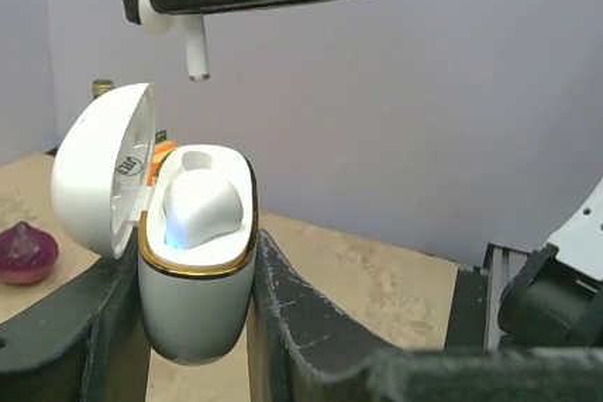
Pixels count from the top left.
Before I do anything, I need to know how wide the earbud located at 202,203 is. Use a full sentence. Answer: A gripper closing on the earbud located at 202,203 needs an opening of about 1.4 cm.
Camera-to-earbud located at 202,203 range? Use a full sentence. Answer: Measured from the camera, the earbud located at 202,203 is 9.9 cm away.
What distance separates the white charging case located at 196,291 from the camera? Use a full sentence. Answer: The depth of the white charging case located at 196,291 is 9.5 cm.
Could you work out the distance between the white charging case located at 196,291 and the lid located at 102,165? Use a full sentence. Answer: As the crow flies, the white charging case located at 196,291 to the lid located at 102,165 is 2.7 cm.
